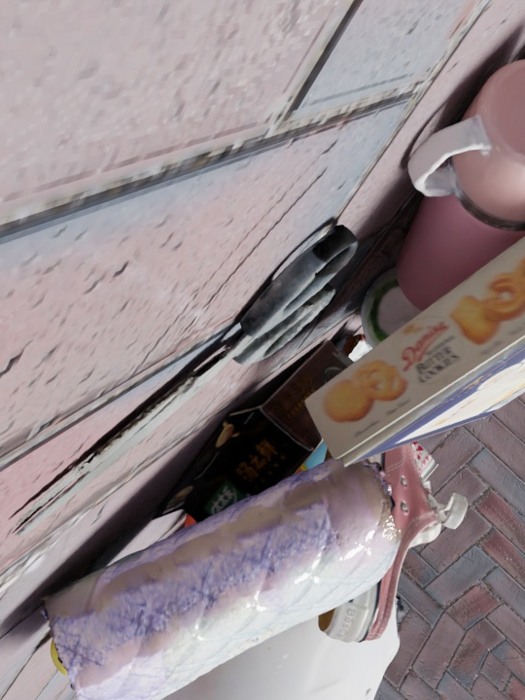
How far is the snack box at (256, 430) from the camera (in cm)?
58.7
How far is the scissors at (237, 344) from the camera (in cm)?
35.1
